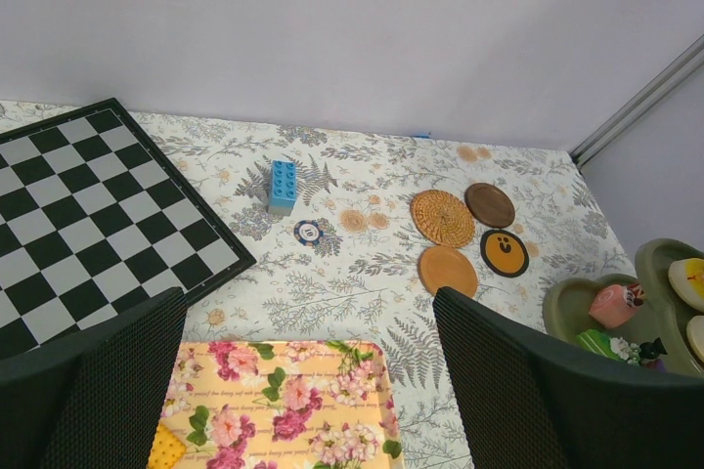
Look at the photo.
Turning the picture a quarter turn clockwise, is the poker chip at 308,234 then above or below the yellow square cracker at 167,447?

below

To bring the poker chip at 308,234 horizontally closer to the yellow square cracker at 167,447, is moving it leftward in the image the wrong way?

no

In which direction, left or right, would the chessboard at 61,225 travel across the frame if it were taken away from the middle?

left

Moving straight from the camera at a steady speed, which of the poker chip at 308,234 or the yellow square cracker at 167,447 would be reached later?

the poker chip

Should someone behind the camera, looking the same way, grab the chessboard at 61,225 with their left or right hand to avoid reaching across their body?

left

